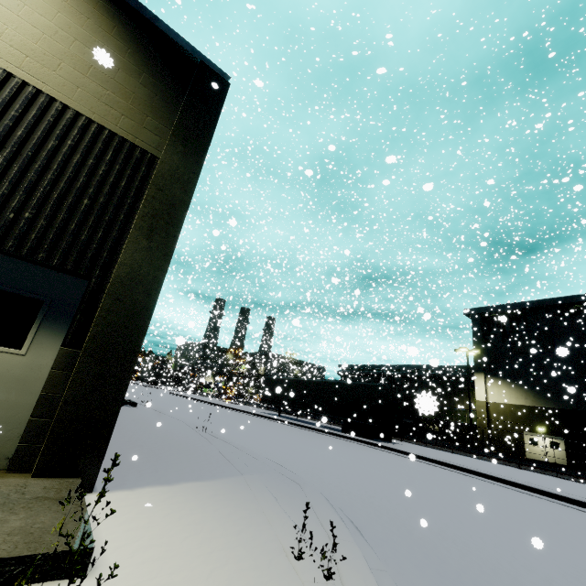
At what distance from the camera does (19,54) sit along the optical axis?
4262 millimetres

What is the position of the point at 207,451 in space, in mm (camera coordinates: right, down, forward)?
(-2149, 3988, 7355)

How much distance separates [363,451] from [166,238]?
48.0ft

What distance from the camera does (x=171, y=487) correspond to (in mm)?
4461

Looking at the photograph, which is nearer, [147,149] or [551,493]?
[147,149]

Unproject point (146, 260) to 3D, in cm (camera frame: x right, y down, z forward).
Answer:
(-233, -52, 465)

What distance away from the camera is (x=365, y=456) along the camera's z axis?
1345 centimetres

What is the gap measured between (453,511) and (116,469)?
23.9ft

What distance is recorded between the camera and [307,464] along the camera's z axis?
9.34m

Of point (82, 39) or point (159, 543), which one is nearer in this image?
point (159, 543)

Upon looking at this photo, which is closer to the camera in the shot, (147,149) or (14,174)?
(14,174)

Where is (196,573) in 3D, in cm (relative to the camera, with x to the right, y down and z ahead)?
(-82, 240, 250)

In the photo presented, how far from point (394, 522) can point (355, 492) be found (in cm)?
174

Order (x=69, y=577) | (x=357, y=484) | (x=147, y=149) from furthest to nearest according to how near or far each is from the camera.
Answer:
1. (x=357, y=484)
2. (x=147, y=149)
3. (x=69, y=577)

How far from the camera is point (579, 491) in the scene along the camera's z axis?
1179 cm

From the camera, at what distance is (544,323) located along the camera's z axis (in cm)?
3072

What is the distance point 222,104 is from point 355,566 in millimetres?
7722

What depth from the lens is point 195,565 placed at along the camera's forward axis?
2.61 m

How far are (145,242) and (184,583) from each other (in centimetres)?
420

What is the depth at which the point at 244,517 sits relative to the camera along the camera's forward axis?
3.80 m

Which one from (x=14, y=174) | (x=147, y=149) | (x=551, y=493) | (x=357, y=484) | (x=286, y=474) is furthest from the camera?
(x=551, y=493)

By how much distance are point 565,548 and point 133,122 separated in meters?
11.2

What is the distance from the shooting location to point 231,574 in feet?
8.39
